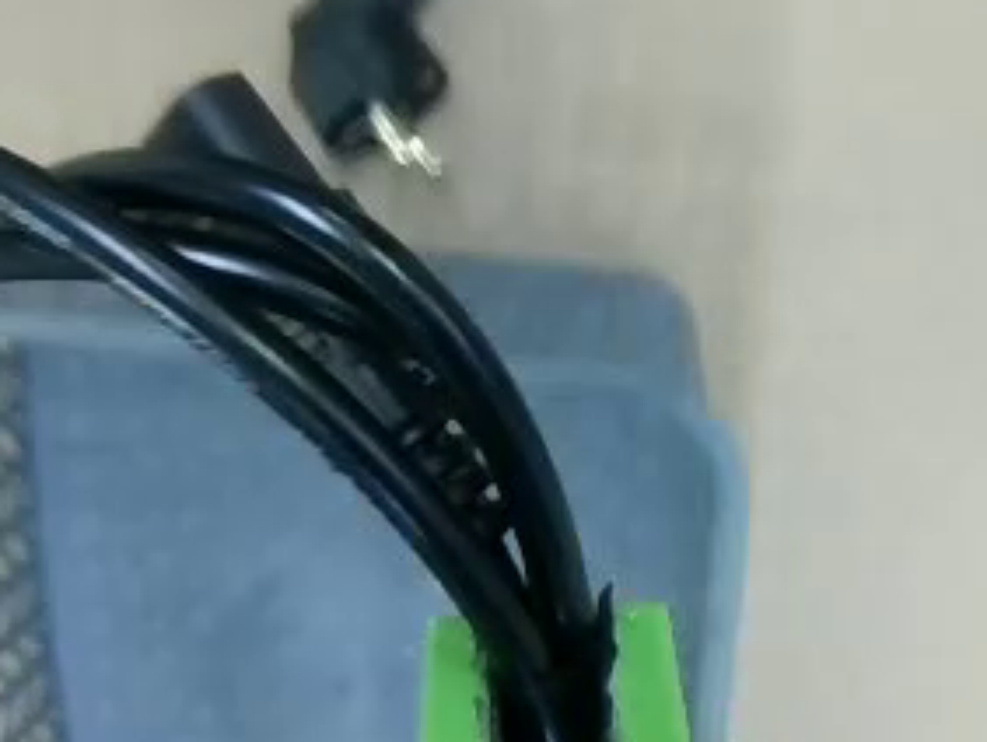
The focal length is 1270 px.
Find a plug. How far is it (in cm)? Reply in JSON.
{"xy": [365, 75], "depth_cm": 30.1}
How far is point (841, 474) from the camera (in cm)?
35.4
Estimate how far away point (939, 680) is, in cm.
37.1
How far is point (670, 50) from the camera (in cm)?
32.2
